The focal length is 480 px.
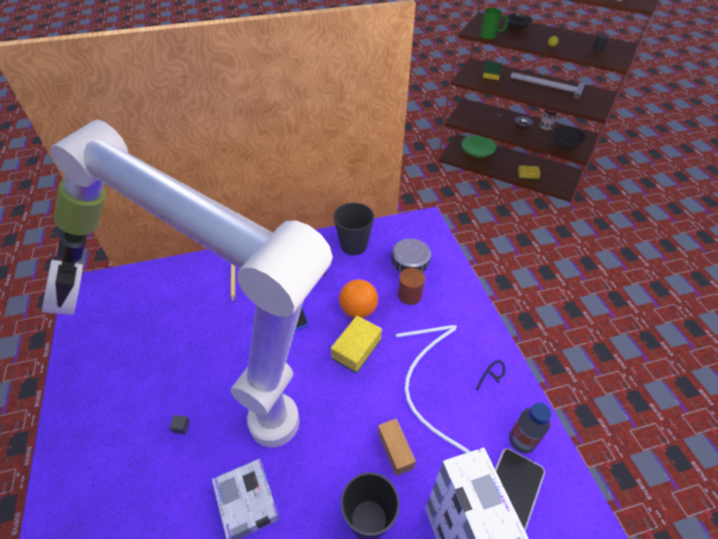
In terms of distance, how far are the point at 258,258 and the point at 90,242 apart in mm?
2064

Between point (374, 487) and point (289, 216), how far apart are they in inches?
36.70

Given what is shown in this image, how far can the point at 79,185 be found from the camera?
672 millimetres

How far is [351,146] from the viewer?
52.97 inches

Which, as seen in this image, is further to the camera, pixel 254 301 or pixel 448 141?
pixel 448 141

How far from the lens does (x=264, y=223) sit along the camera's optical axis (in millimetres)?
1464

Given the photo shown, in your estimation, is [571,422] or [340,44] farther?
[571,422]

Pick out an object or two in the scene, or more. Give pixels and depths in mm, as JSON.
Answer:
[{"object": "cup", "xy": [370, 505], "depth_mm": 737}, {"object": "can", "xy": [411, 255], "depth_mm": 1041}, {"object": "box", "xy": [245, 500], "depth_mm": 718}]

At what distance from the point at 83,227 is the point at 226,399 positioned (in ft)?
1.21

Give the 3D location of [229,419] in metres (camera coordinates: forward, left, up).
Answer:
(0.830, 0.224, -0.260)

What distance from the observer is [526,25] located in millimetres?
2085

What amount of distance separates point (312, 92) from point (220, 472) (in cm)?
88.2

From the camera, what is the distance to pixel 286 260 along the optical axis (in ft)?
1.43

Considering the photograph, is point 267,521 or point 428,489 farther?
point 428,489

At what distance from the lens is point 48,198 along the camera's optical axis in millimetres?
2368

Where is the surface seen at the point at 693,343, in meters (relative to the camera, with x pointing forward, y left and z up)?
(1.831, -1.274, -0.282)

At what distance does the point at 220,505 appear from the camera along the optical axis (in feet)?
2.34

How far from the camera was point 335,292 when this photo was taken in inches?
40.06
